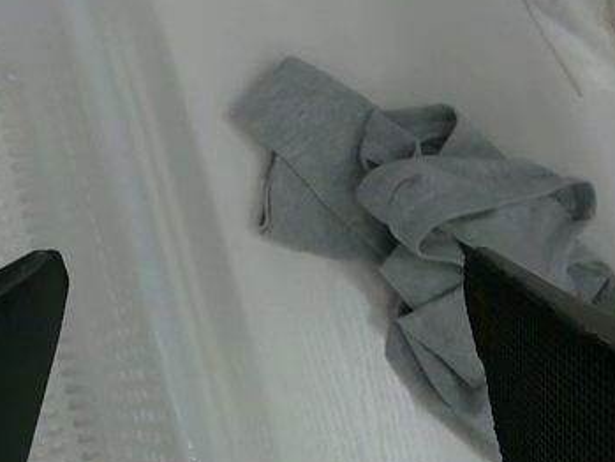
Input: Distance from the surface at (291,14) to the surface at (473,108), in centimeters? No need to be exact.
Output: About 15 cm.
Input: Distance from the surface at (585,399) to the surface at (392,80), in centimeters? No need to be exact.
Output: About 41 cm.
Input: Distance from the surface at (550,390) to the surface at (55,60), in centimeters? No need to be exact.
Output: About 31 cm.
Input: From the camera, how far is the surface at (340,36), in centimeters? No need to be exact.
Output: The depth is 48 cm.
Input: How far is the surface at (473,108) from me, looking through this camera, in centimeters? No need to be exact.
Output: Somewhere near 50 cm.
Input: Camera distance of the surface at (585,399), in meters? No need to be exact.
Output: 0.10 m from the camera.
